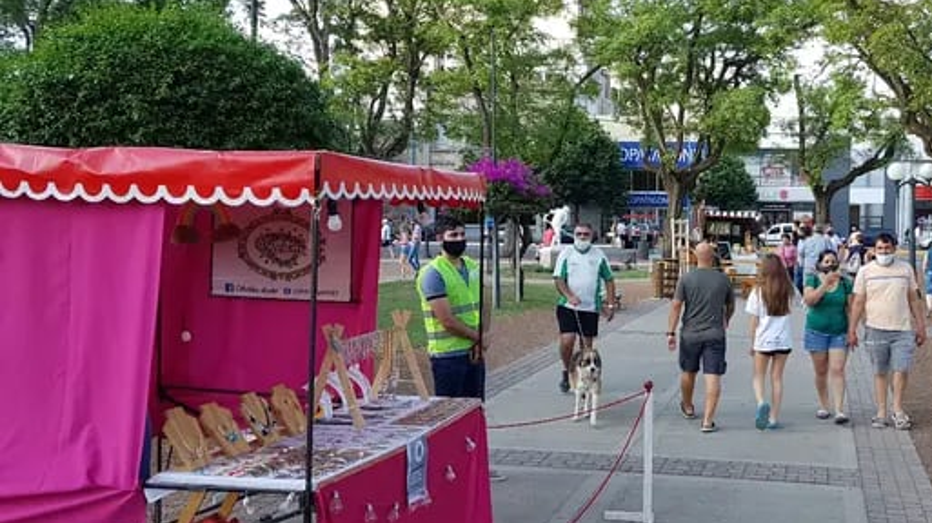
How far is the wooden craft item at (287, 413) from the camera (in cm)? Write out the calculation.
Edge pixels: (276, 385), (299, 434)
True span: about 27.4 cm
Apparent span = sqrt((299 - 276)^2 + (434 - 385)^2) = 54 px
Focal length: about 1020 px
Depth = focal length * true span / apparent span = 1020 * 27.4 / 54 = 517.6 cm
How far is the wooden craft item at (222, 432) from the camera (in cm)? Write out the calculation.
Edge pixels: (207, 403), (237, 454)
True span: about 27.2 cm
Apparent span = sqrt((237 - 207)^2 + (454 - 403)^2) = 59 px
Depth = focal length * true span / apparent span = 1020 * 27.2 / 59 = 470.2 cm
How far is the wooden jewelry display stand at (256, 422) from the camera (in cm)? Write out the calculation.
Edge pixels: (247, 392), (267, 443)
True span: about 26.6 cm
Apparent span = sqrt((267 - 247)^2 + (443 - 392)^2) = 55 px
Depth = focal length * true span / apparent span = 1020 * 26.6 / 55 = 493.3 cm
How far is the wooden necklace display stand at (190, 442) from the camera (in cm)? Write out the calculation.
Edge pixels: (174, 407), (197, 468)
True span: about 28.5 cm
Apparent span = sqrt((197 - 174)^2 + (468 - 407)^2) = 65 px
Depth = focal length * true span / apparent span = 1020 * 28.5 / 65 = 447.2 cm
